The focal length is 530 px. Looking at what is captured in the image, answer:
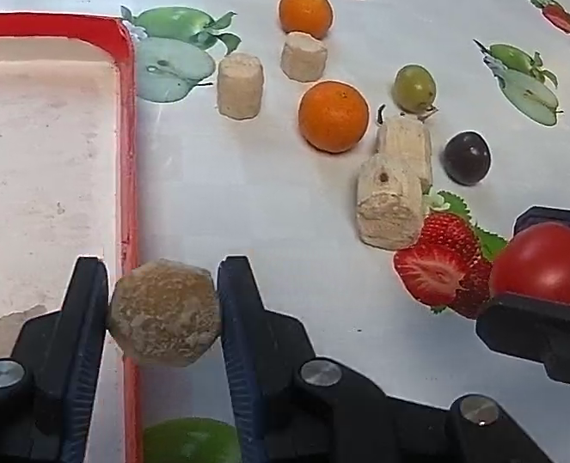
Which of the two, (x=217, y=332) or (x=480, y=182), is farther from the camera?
(x=480, y=182)

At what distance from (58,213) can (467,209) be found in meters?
0.207

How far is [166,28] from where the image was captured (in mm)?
305

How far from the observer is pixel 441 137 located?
0.306m

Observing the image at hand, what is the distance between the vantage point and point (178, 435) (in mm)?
180

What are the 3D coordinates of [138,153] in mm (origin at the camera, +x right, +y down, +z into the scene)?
(-70, -37, 246)

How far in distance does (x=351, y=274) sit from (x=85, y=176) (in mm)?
128

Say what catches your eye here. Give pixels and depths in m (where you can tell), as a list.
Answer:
- brown rough round fruit [166,311]: 0.110 m
- green grape [413,86]: 0.295 m
- dark grape [467,157]: 0.274 m
- red-rimmed tray [123,124]

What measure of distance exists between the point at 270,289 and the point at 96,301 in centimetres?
12.3

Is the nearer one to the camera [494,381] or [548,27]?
[494,381]

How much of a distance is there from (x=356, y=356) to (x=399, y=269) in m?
0.050

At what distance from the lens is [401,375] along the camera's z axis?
0.708 feet

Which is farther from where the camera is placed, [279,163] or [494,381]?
[279,163]

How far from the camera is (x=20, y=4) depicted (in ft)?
0.951

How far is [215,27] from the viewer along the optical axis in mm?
316

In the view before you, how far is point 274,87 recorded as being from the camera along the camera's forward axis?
29.5cm

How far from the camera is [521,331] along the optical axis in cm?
13.5

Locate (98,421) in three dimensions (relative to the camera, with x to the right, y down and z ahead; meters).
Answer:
(-0.062, 0.070, 0.173)
